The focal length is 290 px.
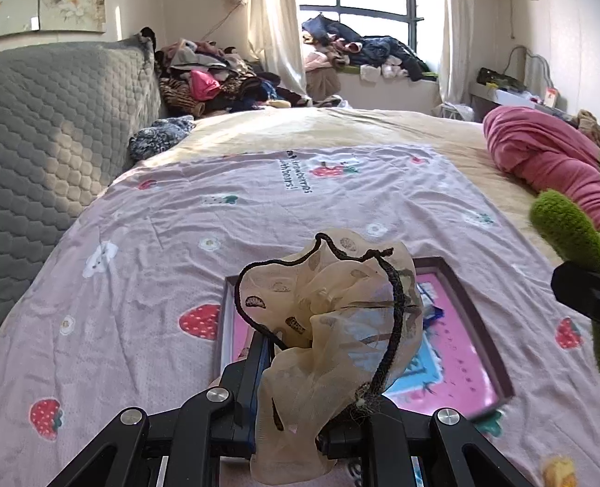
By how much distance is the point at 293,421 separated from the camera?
0.07 meters

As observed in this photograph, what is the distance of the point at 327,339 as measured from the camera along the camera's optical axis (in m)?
0.07

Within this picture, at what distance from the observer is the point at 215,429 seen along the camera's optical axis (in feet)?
0.21

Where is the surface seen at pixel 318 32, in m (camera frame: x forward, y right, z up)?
(2.178, 0.194, 2.031)

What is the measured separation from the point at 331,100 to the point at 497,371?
2.28 meters

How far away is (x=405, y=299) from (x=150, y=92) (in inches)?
60.86

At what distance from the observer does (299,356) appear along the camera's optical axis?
0.07 metres

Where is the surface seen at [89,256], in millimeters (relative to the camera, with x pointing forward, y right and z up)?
(427, -392, -16)

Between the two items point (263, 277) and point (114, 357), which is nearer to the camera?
point (263, 277)

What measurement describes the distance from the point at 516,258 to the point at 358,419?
506 mm

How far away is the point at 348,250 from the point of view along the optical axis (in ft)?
0.32

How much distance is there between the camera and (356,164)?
70.0 cm

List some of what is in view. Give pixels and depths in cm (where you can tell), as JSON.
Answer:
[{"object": "beige scrunchie", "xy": [334, 314]}, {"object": "bed sheet", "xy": [148, 273], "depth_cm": 40.0}]

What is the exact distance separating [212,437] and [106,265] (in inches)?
18.47

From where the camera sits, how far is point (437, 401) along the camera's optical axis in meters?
0.24

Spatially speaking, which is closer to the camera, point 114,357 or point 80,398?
point 80,398

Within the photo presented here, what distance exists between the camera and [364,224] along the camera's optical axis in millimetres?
476

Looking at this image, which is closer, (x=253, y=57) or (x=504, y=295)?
(x=504, y=295)
